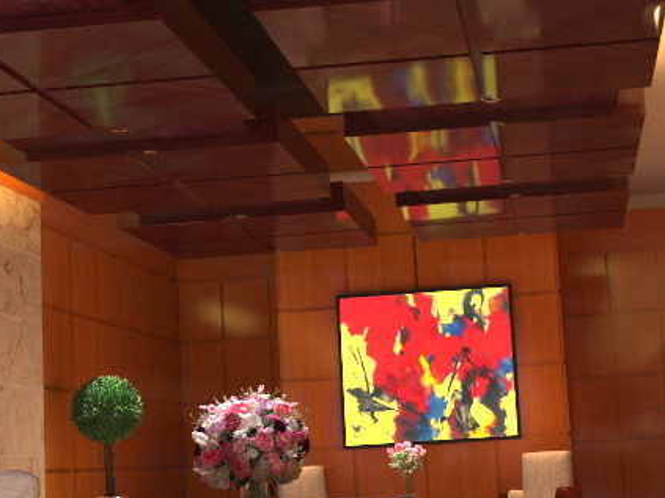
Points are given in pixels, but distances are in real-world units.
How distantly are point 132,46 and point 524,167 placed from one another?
4.50 meters

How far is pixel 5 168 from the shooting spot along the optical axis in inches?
419

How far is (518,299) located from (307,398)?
263 centimetres

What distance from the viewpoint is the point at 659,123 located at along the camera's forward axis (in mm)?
13861

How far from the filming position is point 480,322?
15554mm

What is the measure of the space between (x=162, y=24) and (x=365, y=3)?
108 centimetres

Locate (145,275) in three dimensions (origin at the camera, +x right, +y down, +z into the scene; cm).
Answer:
(-226, 33, 1719)

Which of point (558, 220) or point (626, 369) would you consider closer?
point (558, 220)

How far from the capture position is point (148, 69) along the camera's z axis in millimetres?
8242

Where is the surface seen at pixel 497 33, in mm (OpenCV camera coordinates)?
(927, -1209, 7778)

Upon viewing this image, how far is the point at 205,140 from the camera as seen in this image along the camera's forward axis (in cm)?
1027

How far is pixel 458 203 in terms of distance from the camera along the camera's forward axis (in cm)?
1285

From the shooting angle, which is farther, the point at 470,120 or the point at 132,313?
the point at 132,313

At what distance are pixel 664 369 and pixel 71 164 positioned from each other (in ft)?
30.7

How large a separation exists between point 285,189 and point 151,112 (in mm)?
2805

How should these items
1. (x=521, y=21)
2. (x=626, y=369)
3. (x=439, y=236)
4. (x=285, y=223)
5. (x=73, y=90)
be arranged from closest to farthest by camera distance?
(x=521, y=21) → (x=73, y=90) → (x=285, y=223) → (x=439, y=236) → (x=626, y=369)

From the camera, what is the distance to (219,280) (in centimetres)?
1851

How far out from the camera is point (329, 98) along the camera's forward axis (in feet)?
29.6

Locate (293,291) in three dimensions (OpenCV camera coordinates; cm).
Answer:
(-44, 49, 1605)

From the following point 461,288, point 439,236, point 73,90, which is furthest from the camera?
point 461,288

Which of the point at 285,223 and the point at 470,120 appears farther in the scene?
the point at 285,223

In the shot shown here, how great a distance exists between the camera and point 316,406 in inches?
622

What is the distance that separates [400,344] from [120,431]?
140 inches
